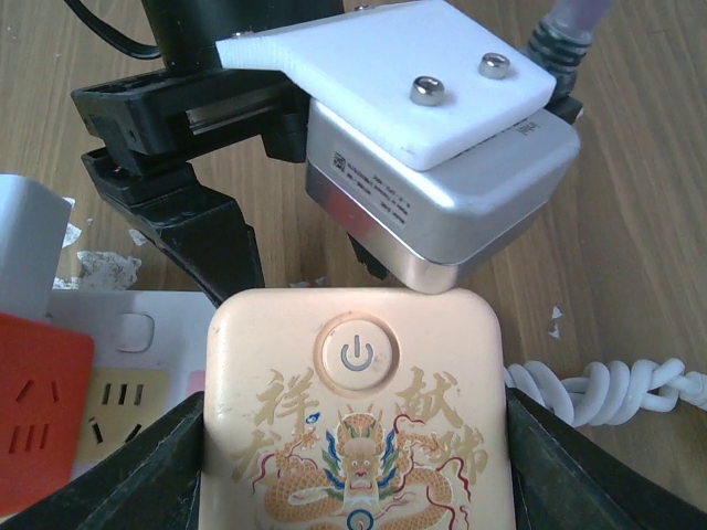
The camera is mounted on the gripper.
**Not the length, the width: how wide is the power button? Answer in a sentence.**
It's about 0.013 m across.

